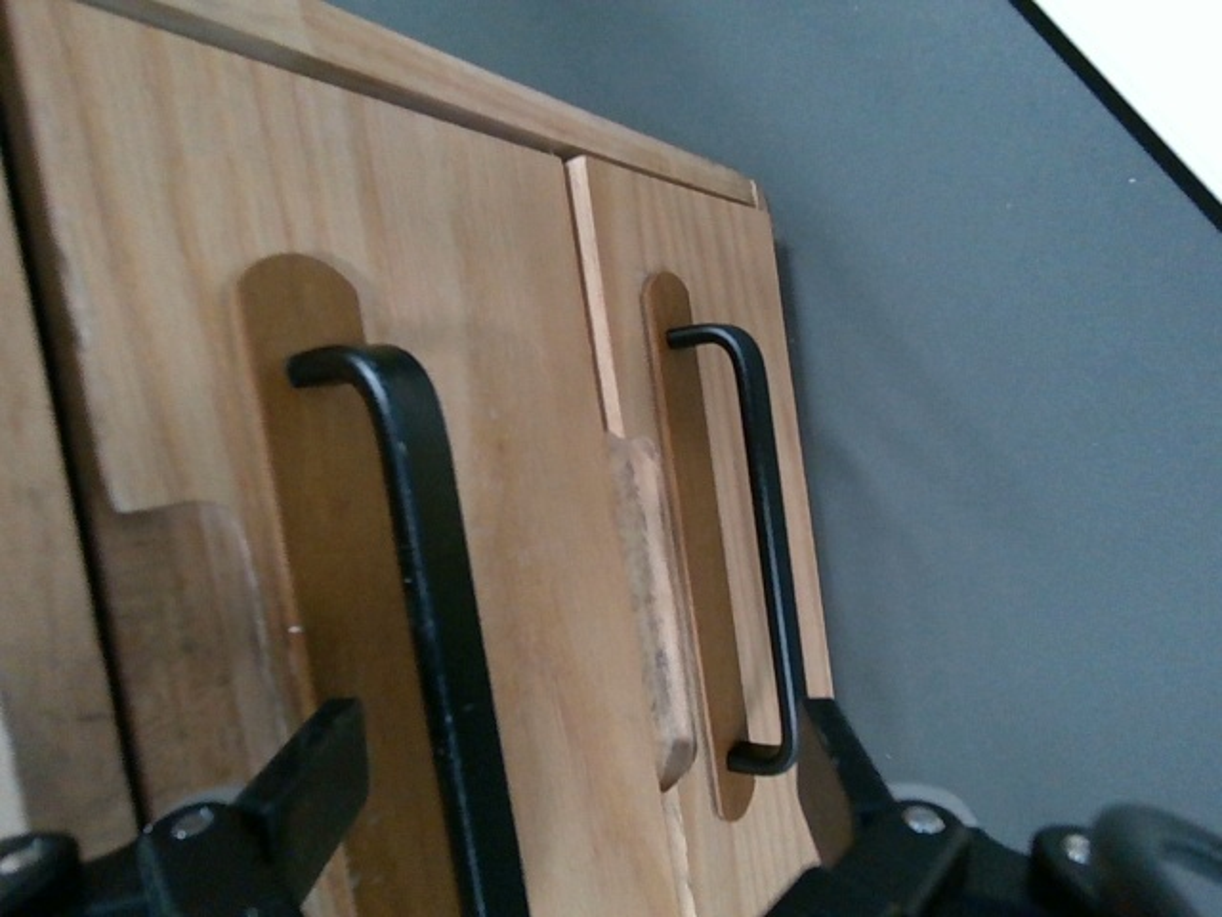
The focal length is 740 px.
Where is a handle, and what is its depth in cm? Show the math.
Pixel: (388, 377)
Edge pixels: (350, 347), (523, 873)
Span in the image = sqrt((523 - 350)^2 + (873 - 347)^2) = 554 px
Actual span ≈ 11.0 cm
Distance = focal length * actual span / span in the image = 740 * 11.0 / 554 = 14.7 cm
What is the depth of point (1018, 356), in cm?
32.1
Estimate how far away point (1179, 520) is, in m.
0.30
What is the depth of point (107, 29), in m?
0.14
